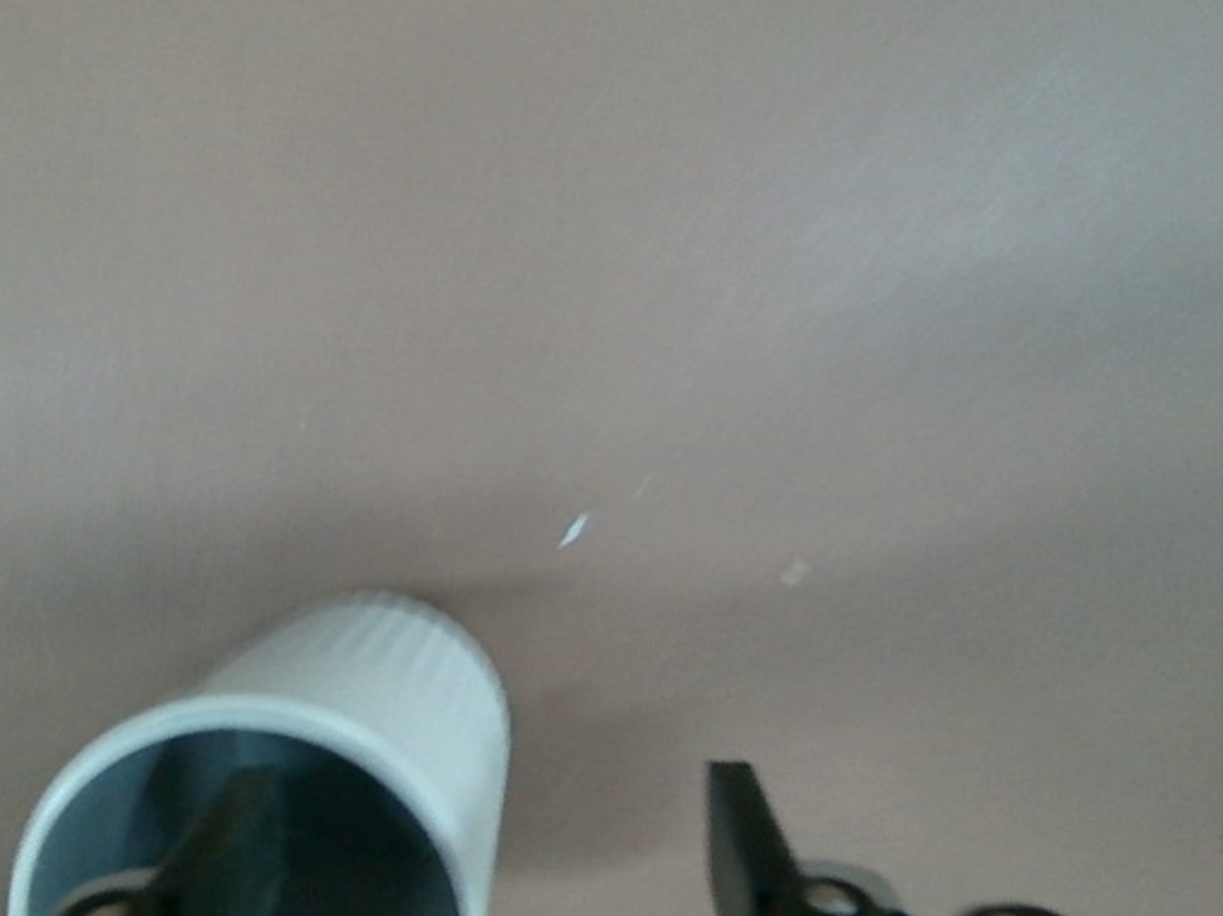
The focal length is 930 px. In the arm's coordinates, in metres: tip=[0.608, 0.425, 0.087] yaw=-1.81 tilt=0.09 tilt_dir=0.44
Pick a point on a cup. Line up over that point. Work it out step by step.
Cup: pixel (382, 720)
Going straight down, the gripper lands at: (531, 661)
Offset right in the picture ≈ -0.021 m
Offset up in the picture ≈ 0.012 m (measured parallel to the ground, though from here the point appears below the landing spot)
Picture right, in the arm's axes = (cos(yaw), sin(yaw)) = (cos(-1.81), sin(-1.81)) = (-0.237, -0.972)
Picture up, in the arm's axes = (-sin(yaw), cos(yaw)) = (0.972, -0.237)
Move = offset right × picture right + offset up × picture up = -0.021 × (-0.237, -0.972) + 0.012 × (0.972, -0.237) = (0.017, 0.018) m
Target = tip + move = (0.608, 0.425) + (0.017, 0.018) = (0.625, 0.443) m
Length of the move = √(0.017² + 0.018²) = 0.025 m
Lined up before moving (within 0.02 m)? 0.025 ≥ 0.02, so no
